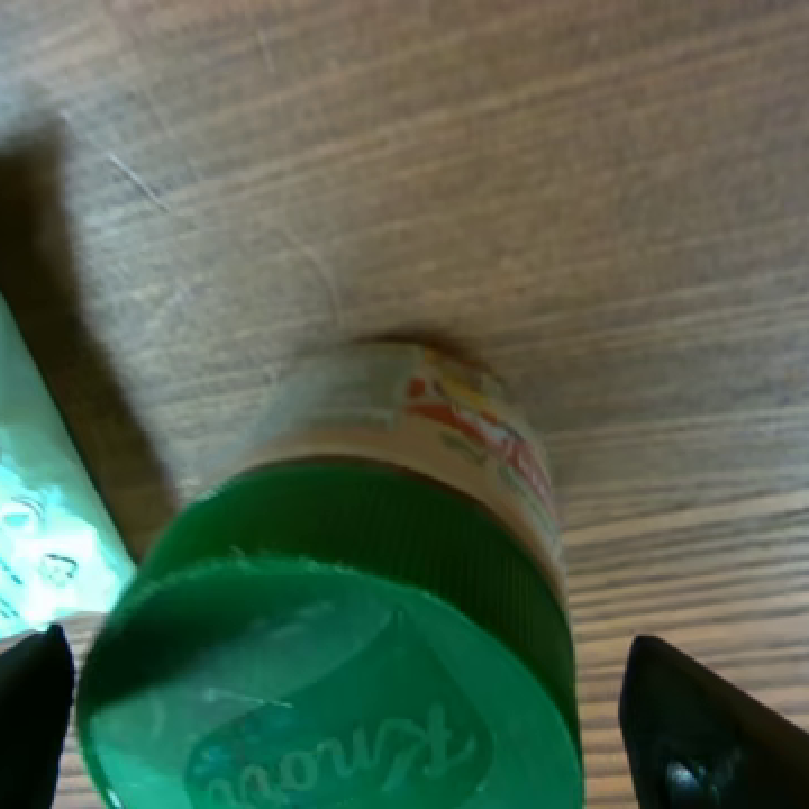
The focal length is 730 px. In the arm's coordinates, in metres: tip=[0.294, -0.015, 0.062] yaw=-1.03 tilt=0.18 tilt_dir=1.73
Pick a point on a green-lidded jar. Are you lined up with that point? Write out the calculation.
Green-lidded jar: at (477, 452)
Going straight down, the gripper lands at: (344, 670)
Gap right in the picture ≈ 0.016 m
Gap up in the picture ≈ 0.019 m
Picture right, in the arm's axes = (cos(yaw), sin(yaw)) = (cos(-1.03), sin(-1.03)) = (0.515, -0.857)
Picture up, in the arm's axes = (-sin(yaw), cos(yaw)) = (0.857, 0.515)
Move = gap right × picture right + gap up × picture up = 0.016 × (0.515, -0.857) + 0.019 × (0.857, 0.515) = (0.025, -0.004) m
Target = tip + move = (0.294, -0.015) + (0.025, -0.004) = (0.319, -0.019) m
Length of the move = √(0.025² + (-0.004)²) = 0.025 m
Lined up (within 0.02 m)? 0.025 ≥ 0.02, so no
